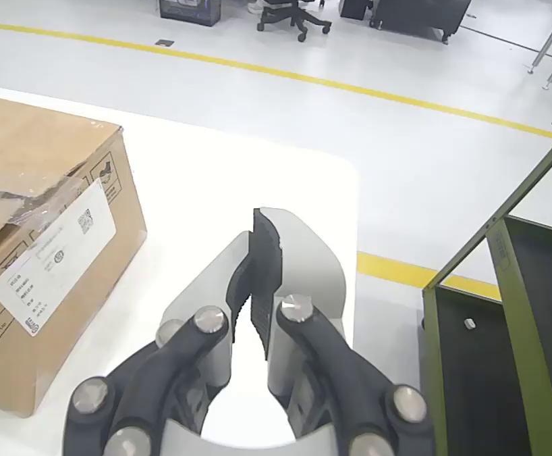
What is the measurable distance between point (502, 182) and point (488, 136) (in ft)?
1.195

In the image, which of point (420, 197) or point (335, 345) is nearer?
point (335, 345)

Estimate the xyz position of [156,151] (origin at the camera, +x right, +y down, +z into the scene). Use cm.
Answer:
(-17.4, -11.0, 45.6)

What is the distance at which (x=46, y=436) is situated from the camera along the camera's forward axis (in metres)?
0.232

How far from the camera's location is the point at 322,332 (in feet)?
0.265

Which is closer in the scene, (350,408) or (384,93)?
(350,408)

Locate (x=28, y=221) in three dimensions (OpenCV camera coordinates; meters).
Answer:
(-0.151, -0.004, 0.185)

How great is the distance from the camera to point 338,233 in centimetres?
40.8

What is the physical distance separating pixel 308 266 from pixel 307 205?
33.7 centimetres

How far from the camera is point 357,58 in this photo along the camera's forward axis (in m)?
2.108

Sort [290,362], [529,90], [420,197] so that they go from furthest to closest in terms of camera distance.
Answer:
[529,90] → [420,197] → [290,362]

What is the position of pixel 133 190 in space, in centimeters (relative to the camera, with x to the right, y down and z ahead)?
(-13.5, -3.5, 29.5)

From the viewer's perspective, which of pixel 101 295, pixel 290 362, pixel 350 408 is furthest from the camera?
pixel 101 295

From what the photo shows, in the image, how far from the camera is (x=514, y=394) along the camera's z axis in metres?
0.767

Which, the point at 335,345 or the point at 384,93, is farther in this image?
the point at 384,93

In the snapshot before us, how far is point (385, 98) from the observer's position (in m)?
1.842

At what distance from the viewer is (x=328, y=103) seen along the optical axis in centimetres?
172.4

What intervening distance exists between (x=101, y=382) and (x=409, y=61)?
259.1cm

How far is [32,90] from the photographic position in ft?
4.788

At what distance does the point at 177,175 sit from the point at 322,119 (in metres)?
1.333

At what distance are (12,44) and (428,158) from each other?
233.0cm

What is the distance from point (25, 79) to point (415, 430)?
207.8 centimetres

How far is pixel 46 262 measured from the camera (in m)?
0.207
